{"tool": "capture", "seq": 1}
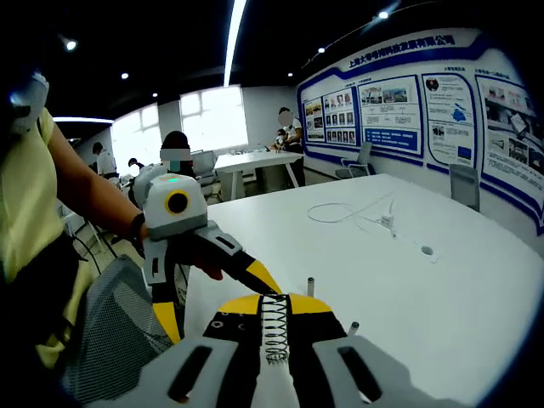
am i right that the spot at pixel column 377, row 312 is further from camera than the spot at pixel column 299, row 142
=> no
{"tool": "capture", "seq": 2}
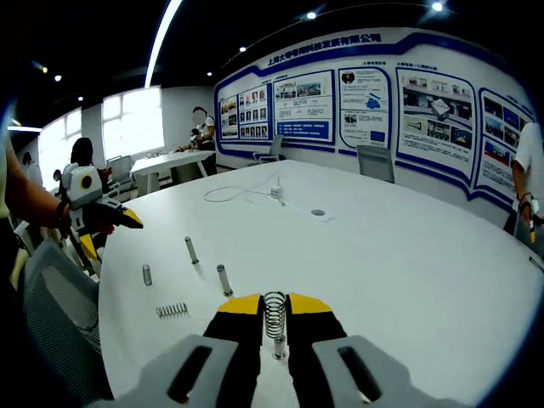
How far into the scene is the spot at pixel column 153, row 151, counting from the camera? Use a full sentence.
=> Relative to the camera, the spot at pixel column 153, row 151 sits at a depth of 355 centimeters.
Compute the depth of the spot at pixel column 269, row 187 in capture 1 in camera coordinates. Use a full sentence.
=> Looking through the camera, the spot at pixel column 269, row 187 in capture 1 is about 316 centimeters away.
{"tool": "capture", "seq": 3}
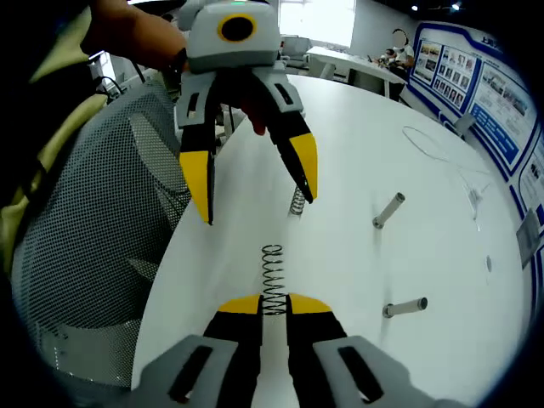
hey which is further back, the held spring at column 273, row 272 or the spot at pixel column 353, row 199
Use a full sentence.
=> Comparing the spot at pixel column 353, row 199 and the held spring at column 273, row 272, the more distant object is the spot at pixel column 353, row 199.
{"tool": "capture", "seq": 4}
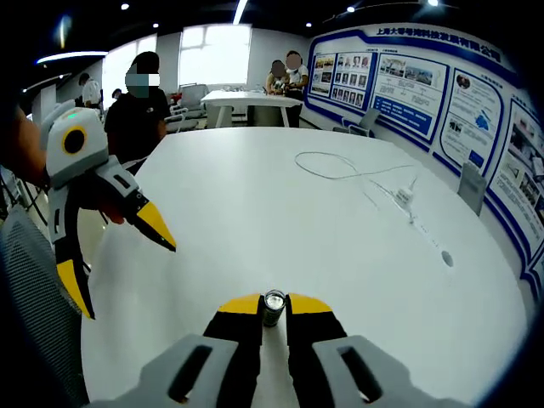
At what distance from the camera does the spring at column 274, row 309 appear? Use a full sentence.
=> Looking through the camera, the spring at column 274, row 309 is about 11 centimeters away.
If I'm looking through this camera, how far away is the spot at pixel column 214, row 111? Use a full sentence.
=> The spot at pixel column 214, row 111 is at a depth of 220 centimeters.
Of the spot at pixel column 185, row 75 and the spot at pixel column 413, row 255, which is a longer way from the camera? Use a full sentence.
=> Of the spot at pixel column 185, row 75 and the spot at pixel column 413, row 255, the more remote from the camera is the spot at pixel column 185, row 75.
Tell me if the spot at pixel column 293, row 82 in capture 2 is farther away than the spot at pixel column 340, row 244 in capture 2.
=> yes
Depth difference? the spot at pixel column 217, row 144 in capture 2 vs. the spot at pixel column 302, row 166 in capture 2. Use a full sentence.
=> From the viewpoint, the spot at pixel column 217, row 144 in capture 2 is farther than the spot at pixel column 302, row 166 in capture 2 by approximately 363 centimeters.
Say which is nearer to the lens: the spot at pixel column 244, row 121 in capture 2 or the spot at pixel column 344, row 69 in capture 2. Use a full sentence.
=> Of the spot at pixel column 244, row 121 in capture 2 and the spot at pixel column 344, row 69 in capture 2, the one in front from the camera's view is the spot at pixel column 344, row 69 in capture 2.
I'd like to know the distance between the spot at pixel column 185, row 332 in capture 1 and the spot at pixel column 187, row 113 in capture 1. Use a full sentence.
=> The direct distance between the spot at pixel column 185, row 332 in capture 1 and the spot at pixel column 187, row 113 in capture 1 works out to 493 centimeters.
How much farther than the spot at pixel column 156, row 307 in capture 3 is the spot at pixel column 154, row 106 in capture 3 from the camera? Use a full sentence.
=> Relative to the spot at pixel column 156, row 307 in capture 3, the spot at pixel column 154, row 106 in capture 3 is further back by 2 centimeters.
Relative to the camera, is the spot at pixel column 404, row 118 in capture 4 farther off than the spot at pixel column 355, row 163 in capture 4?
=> yes
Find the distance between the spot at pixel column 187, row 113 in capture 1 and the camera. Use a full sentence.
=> The range from the camera to the spot at pixel column 187, row 113 in capture 1 is 375 centimeters.
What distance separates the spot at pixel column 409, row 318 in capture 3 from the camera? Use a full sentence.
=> The range from the camera to the spot at pixel column 409, row 318 in capture 3 is 13 centimeters.
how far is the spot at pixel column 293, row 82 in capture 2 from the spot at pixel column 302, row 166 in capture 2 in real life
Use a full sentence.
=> Between the spot at pixel column 302, row 166 in capture 2 and the spot at pixel column 293, row 82 in capture 2, the distance is 207 centimeters.
